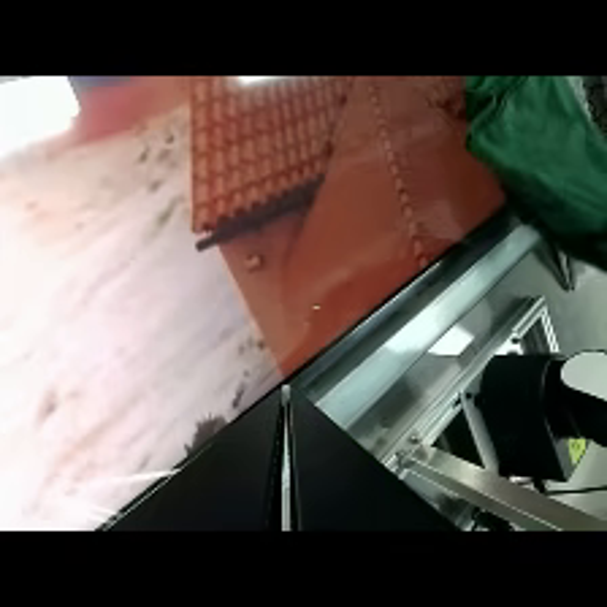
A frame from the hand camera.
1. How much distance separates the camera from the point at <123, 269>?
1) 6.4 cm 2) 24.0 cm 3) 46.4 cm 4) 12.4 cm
3
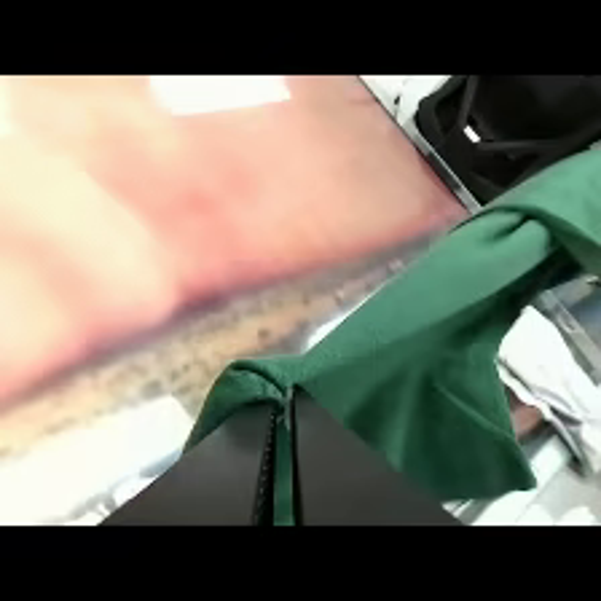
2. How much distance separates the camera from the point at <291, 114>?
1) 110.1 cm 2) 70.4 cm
1
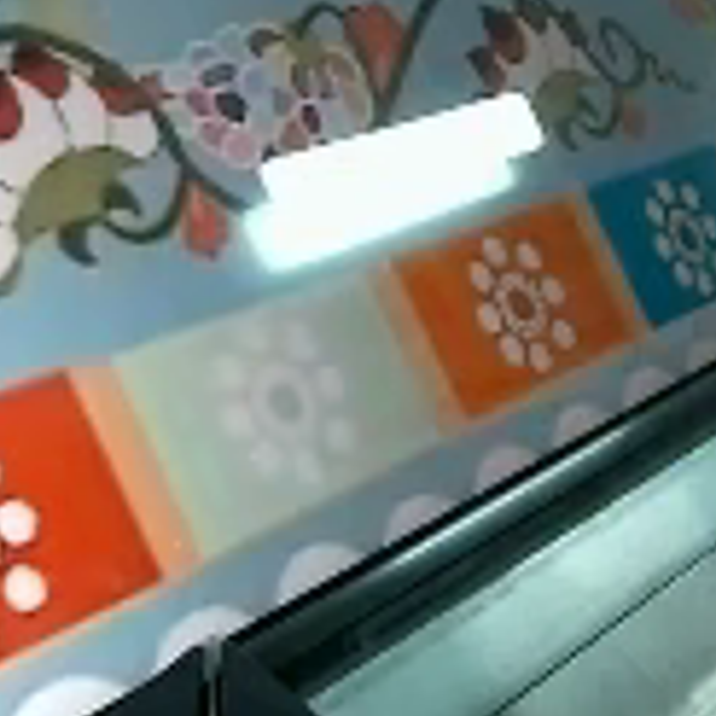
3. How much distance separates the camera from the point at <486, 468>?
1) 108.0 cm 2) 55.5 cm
2
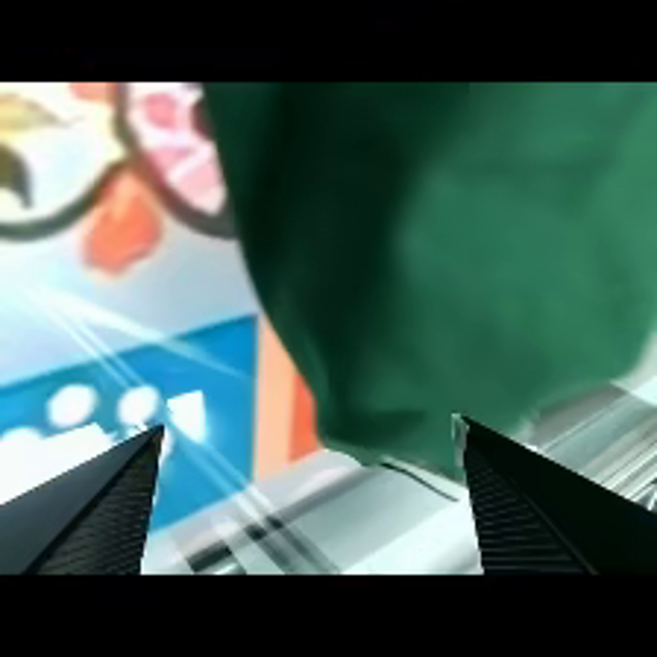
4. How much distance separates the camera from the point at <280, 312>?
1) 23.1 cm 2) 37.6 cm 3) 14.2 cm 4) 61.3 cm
1
